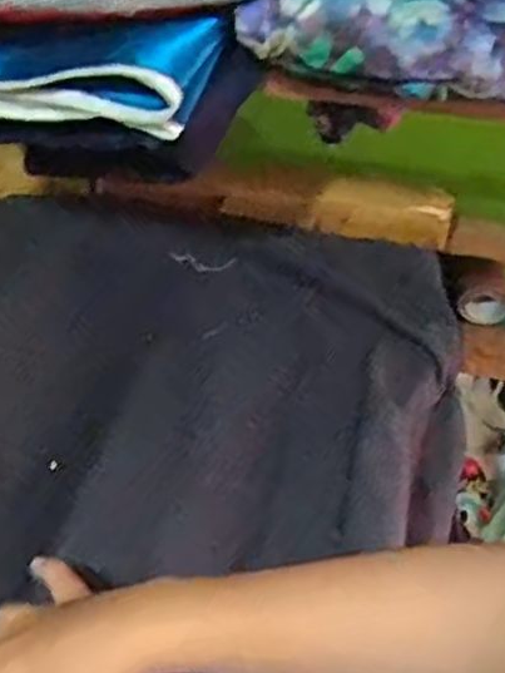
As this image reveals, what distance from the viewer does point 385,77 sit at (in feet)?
1.596

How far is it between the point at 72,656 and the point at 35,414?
0.247 meters

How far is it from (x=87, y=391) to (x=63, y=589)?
183 millimetres

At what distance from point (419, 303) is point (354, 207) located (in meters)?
0.149

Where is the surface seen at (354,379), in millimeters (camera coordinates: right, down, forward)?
(75, 30, 635)

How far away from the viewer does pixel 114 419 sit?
64.2 centimetres

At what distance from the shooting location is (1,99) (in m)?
0.503

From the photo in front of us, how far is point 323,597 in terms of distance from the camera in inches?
16.38

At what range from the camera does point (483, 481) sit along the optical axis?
85.0cm

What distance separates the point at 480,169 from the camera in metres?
0.982

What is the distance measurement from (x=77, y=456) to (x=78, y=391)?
0.048 metres

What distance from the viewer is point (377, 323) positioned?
0.652m

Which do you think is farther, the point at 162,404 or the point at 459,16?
the point at 162,404

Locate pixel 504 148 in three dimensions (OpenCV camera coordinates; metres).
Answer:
(0.278, -0.208, 0.921)

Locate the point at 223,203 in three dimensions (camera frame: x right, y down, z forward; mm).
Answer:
(-28, -128, 810)

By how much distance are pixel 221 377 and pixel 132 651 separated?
25.8 centimetres

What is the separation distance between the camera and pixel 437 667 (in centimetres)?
41.1

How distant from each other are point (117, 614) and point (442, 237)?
1.524ft

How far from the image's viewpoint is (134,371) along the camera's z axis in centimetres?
65.4
